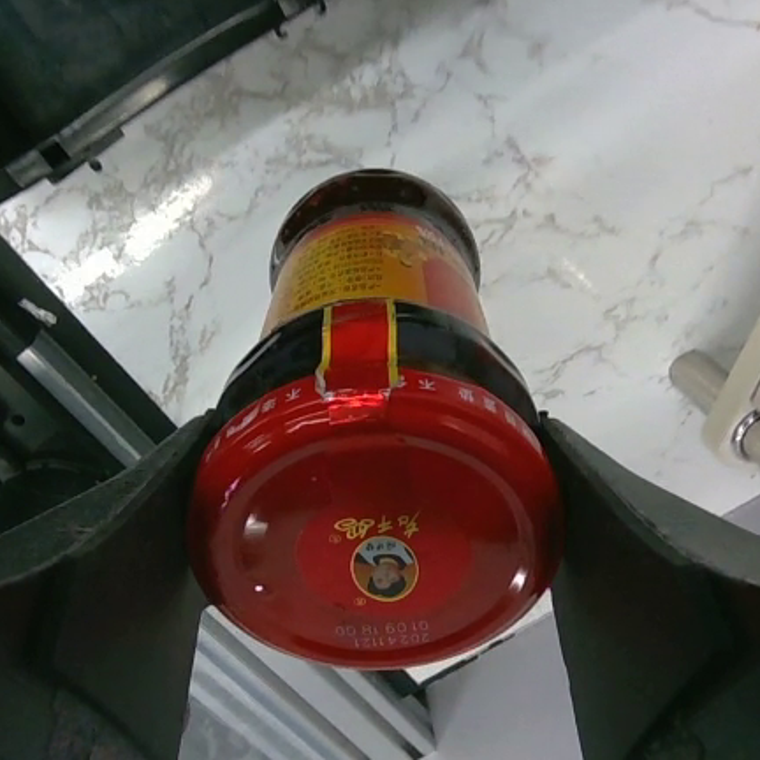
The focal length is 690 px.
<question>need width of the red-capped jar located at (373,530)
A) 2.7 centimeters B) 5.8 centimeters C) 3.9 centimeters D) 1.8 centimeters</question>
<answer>B</answer>
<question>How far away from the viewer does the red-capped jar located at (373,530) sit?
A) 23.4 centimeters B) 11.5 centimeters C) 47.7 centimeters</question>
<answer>B</answer>
